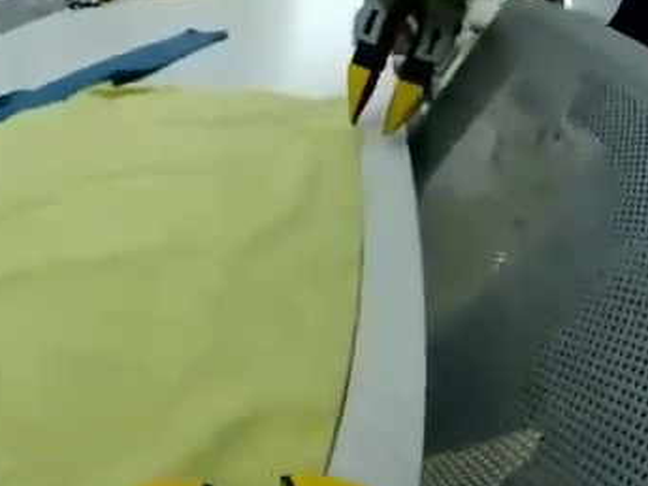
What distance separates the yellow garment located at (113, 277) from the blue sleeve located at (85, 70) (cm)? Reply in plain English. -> Measured point to point, the yellow garment located at (113, 277) and the blue sleeve located at (85, 70) are 40.1cm apart.
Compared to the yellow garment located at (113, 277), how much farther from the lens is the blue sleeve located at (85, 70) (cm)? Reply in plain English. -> The distance from the camera to the blue sleeve located at (85, 70) exceeds that to the yellow garment located at (113, 277) by 24.6cm.
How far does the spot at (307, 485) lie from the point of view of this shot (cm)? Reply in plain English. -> The spot at (307, 485) sits 9.5cm from the camera.
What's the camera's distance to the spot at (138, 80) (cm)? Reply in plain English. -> From where the picture was taken, the spot at (138, 80) is about 39.2cm away.
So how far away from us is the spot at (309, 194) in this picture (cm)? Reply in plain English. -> The spot at (309, 194) lies at roughly 24.4cm from the camera.
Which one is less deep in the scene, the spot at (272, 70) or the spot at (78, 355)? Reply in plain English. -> For the spot at (272, 70) versus the spot at (78, 355), closer to the camera is the spot at (78, 355).
